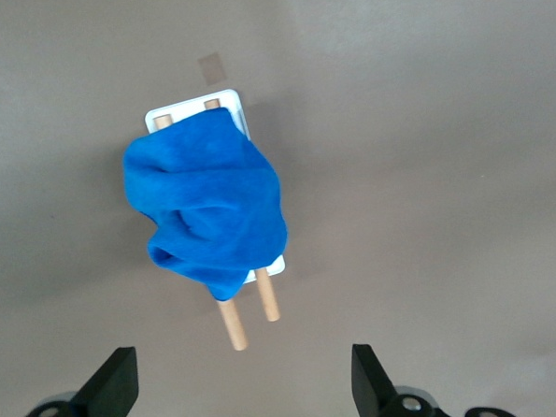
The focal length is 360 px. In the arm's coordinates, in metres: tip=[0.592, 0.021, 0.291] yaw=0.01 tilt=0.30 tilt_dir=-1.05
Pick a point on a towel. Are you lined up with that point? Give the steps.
Towel: at (198, 178)
Spot straight below the gripper: (229, 231)
Offset right in the picture ~ -0.022 m
Offset up in the picture ~ 0.043 m
Picture right, in the arm's axes = (cos(yaw), sin(yaw)) = (cos(0.01), sin(0.01)) = (1.000, 0.010)
Picture up, in the arm's axes = (-sin(yaw), cos(yaw)) = (-0.010, 1.000)
Move = offset right * picture right + offset up * picture up = -0.022 * (1.000, 0.010) + 0.043 * (-0.010, 1.000) = (-0.022, 0.043) m
Goal = tip + move = (0.592, 0.021) + (-0.022, 0.043) = (0.570, 0.064) m
Length of the move = sqrt((-0.022)**2 + 0.043**2) = 0.048 m
Lined up (within 0.02 m)? 0.048 >= 0.02, so no
